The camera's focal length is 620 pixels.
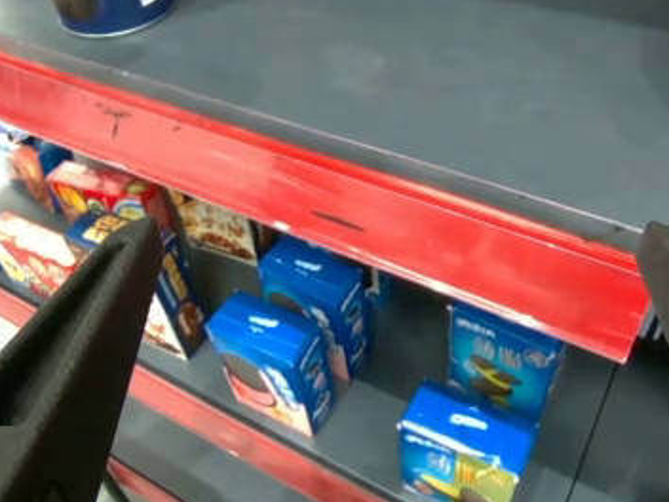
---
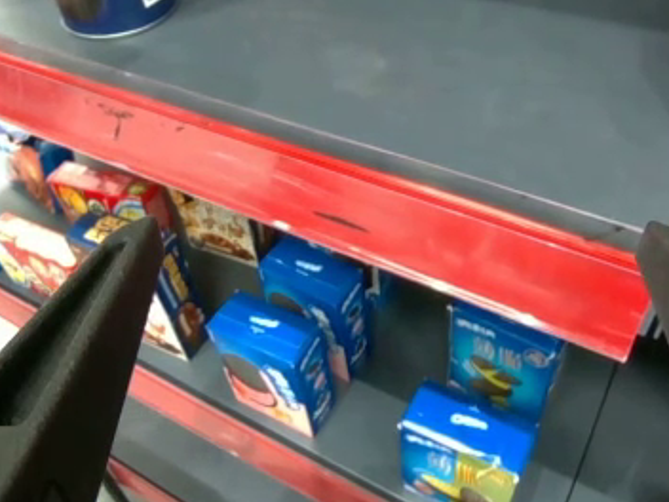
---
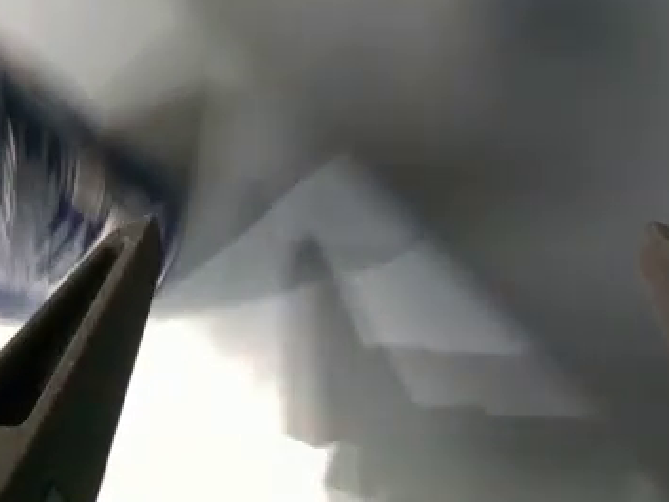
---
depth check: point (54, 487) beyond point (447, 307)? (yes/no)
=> No.
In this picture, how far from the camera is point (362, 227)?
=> 21.8 cm.
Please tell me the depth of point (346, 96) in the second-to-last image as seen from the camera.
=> 29.7 cm.
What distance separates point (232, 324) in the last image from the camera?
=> 21.1 cm.
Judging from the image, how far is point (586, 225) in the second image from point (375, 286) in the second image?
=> 39.5 cm.
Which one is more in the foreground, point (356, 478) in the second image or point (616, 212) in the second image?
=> Point (616, 212) in the second image.
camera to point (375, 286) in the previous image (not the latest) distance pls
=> 61.7 cm.
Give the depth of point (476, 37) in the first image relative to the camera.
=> 31.9 cm.
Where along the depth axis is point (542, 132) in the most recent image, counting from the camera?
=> 22.3 cm.
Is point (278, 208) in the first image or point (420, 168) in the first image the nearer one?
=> Point (420, 168) in the first image.
